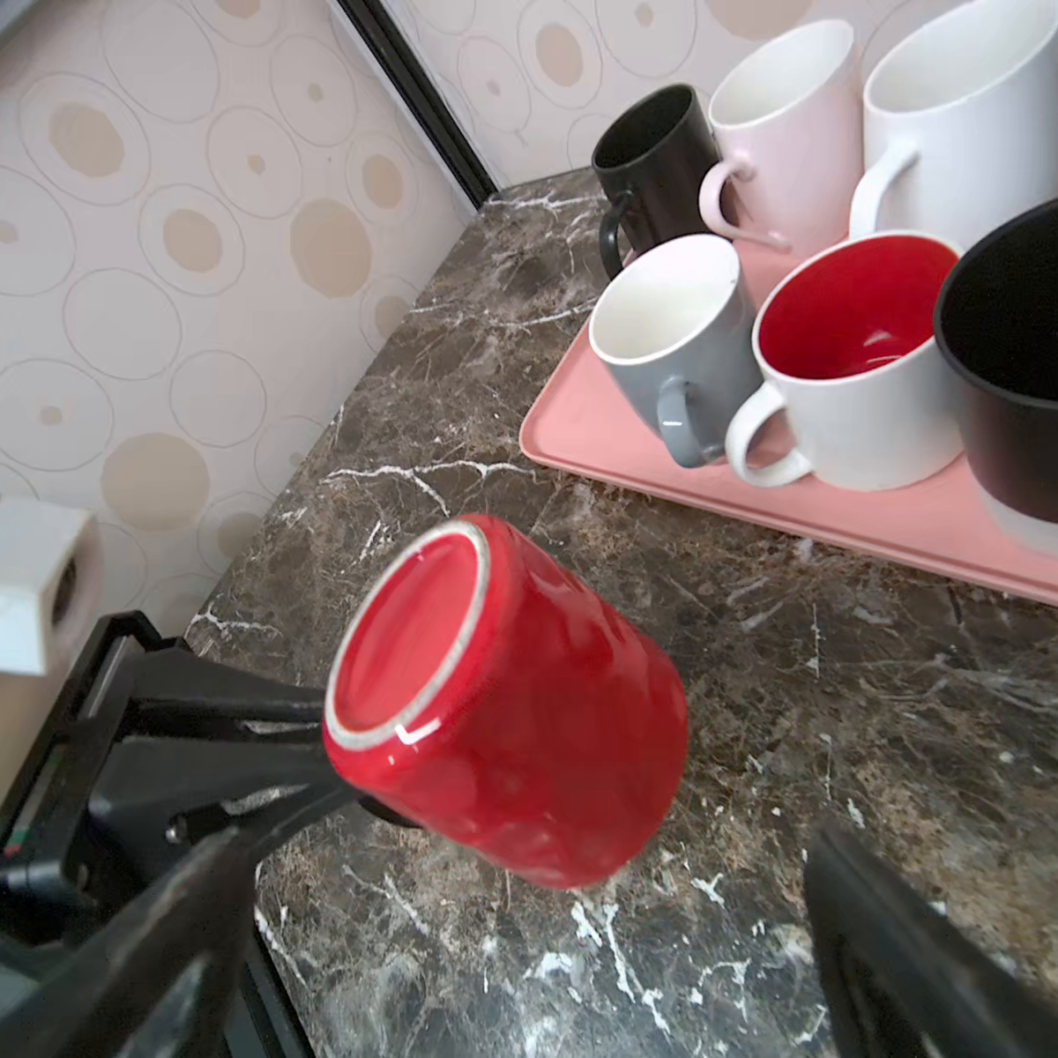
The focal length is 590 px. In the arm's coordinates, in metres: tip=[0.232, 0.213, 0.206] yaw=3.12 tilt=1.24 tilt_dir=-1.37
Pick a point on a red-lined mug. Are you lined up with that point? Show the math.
Red-lined mug: pixel (507, 703)
Going straight down, the gripper lands at: (809, 974)
Gap right in the image ~ -0.023 m
Gap up in the image ~ 0.042 m
Image right, in the arm's axes = (cos(yaw), sin(yaw)) = (cos(3.12), sin(3.12)) = (-1.000, 0.022)
Image up, in the arm's axes = (-sin(yaw), cos(yaw)) = (-0.022, -1.000)
Move = gap right * image right + gap up * image up = -0.023 * (-1.000, 0.022) + 0.042 * (-0.022, -1.000) = (0.022, -0.043) m
Target = tip + move = (0.232, 0.213) + (0.022, -0.043) = (0.254, 0.170) m
Distance to move = sqrt(0.022**2 + (-0.043)**2) = 0.048 m
Lined up (within 0.02 m)? 0.048 >= 0.02, so no
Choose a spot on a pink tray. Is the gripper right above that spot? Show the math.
Pink tray: pixel (925, 526)
Going straight down, the gripper lands at: (809, 974)
Gap right in the image ~ 0.100 m
Gap up in the image ~ 0.151 m
Image right, in the arm's axes = (cos(yaw), sin(yaw)) = (cos(3.12), sin(3.12)) = (-1.000, 0.022)
Image up, in the arm's axes = (-sin(yaw), cos(yaw)) = (-0.022, -1.000)
Move = gap right * image right + gap up * image up = 0.100 * (-1.000, 0.022) + 0.151 * (-0.022, -1.000) = (-0.103, -0.149) m
Target = tip + move = (0.232, 0.213) + (-0.103, -0.149) = (0.129, 0.064) m
Distance to move = sqrt((-0.103)**2 + (-0.149)**2) = 0.181 m
Lined up (within 0.02 m)? 0.181 >= 0.02, so no
